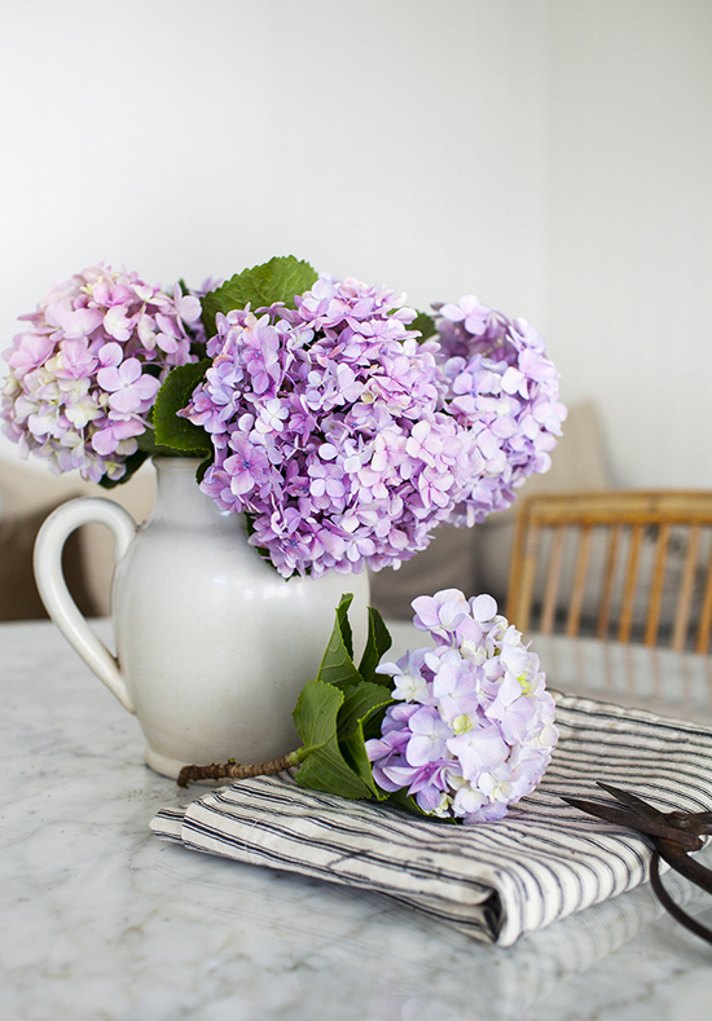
Measured from the camera, the pitcher handle at column 60, row 588 is 817 millimetres away.
The cut hydrangea stem at column 236, row 770 has a depth from the camera of 724 millimetres.
The distance from the camera to the white ceramic pitcher at column 198, row 624 is 738 millimetres.
Of the point at column 470, row 680 and the point at column 184, row 752, the one nearer the lens is the point at column 470, row 680.
The image puts the scissor blade at column 637, row 822 at a depth of 620 millimetres.
